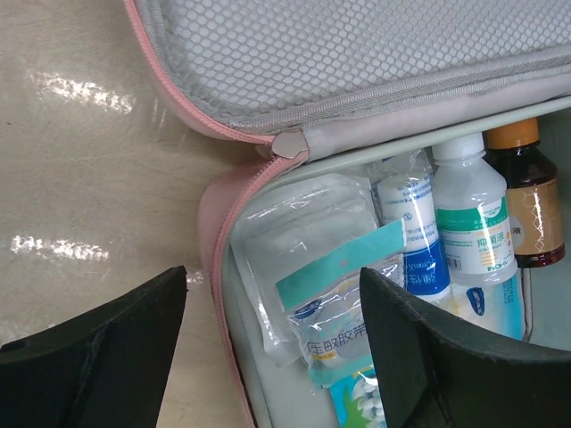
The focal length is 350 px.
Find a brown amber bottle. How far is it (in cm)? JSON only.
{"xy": [514, 155], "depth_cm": 22.3}
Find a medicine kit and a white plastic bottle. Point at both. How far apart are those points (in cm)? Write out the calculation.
Medicine kit: at (342, 88), depth ≈ 13.6 cm
White plastic bottle: at (473, 220), depth ≈ 20.7 cm
Gap in the image plane ≈ 10.3 cm
Depth gap = 20.7 − 13.6 = 7.1 cm
Straight-line distance = √(gap in the image plane² + depth gap²) = √(10.3² + 7.1²) = 12.5 cm
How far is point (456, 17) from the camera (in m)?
0.144
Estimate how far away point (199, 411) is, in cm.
22.1
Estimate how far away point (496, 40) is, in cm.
15.0
